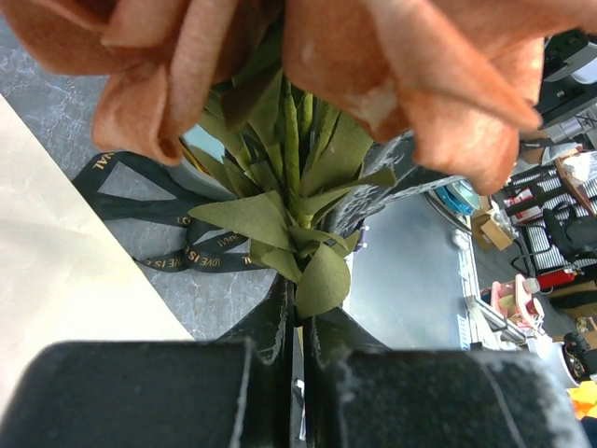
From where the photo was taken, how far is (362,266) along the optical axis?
0.66 meters

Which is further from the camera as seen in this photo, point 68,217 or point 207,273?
point 207,273

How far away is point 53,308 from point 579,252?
12.420ft

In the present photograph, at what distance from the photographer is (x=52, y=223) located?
1.189 feet

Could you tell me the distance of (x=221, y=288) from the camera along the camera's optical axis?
0.46 metres

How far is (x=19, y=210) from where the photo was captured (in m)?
0.35

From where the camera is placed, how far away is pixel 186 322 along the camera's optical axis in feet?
1.35

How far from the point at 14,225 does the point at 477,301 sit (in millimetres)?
856

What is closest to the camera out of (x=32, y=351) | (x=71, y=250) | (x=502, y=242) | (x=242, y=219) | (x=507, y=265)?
(x=242, y=219)

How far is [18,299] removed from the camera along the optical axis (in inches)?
12.59

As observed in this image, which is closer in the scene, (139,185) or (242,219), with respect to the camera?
(242,219)

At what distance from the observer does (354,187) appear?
0.360 feet

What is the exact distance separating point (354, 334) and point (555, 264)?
3.88 metres

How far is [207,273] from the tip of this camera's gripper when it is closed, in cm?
33.1

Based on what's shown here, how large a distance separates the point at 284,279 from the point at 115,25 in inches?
3.26

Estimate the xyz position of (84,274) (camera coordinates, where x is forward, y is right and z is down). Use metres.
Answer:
(0.359, -0.218, 0.049)

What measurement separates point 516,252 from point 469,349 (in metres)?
4.18

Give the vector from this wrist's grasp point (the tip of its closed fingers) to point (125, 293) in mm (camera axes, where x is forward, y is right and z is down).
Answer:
(228, -184, 52)

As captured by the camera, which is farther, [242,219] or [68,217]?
[68,217]

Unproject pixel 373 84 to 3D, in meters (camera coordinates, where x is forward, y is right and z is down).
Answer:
(0.074, 0.014, -0.029)

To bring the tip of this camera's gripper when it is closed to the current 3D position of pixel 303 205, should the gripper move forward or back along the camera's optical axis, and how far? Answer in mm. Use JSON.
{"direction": "back", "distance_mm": 36}

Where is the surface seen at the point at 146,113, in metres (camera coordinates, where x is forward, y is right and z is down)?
(0.078, -0.034, -0.024)

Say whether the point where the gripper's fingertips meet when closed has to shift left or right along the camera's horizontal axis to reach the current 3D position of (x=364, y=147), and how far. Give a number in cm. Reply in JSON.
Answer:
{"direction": "right", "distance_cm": 1.8}

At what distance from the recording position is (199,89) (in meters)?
0.08

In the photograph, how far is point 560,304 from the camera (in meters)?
3.15

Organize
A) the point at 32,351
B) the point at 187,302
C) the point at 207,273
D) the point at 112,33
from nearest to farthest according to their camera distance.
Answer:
the point at 112,33 < the point at 32,351 < the point at 187,302 < the point at 207,273

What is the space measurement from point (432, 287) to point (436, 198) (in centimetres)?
24.6
